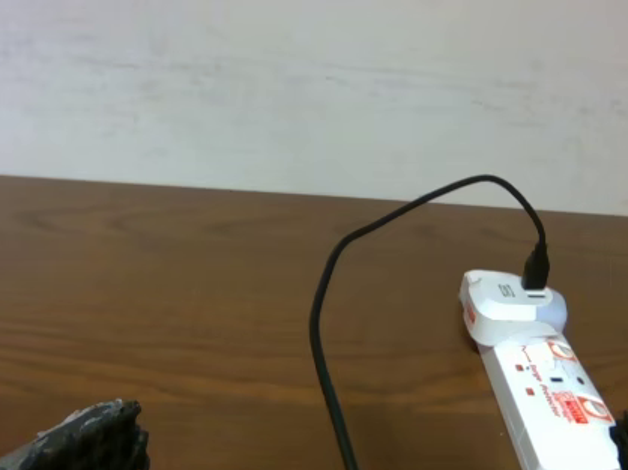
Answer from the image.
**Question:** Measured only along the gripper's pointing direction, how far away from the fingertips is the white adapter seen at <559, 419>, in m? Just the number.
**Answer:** 0.164

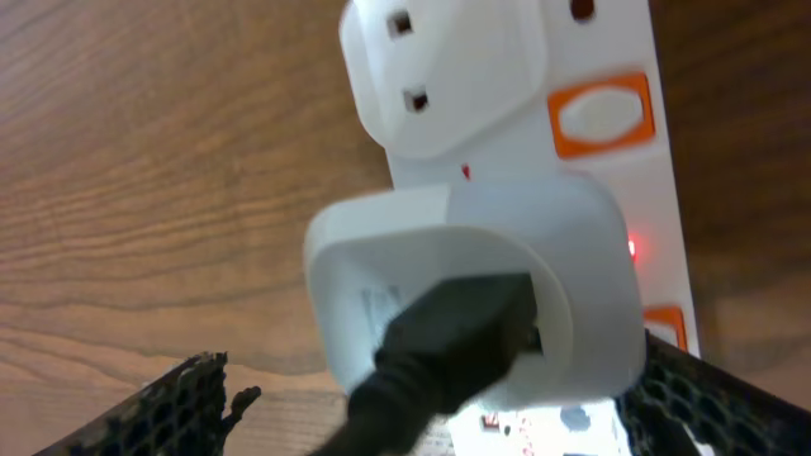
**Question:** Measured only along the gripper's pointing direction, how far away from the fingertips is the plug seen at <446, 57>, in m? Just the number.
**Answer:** 0.030

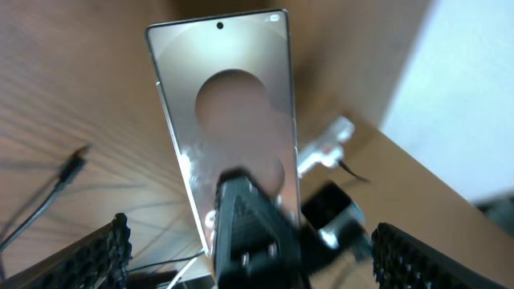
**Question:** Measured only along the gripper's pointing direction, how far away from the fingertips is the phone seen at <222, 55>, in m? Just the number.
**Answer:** 0.074

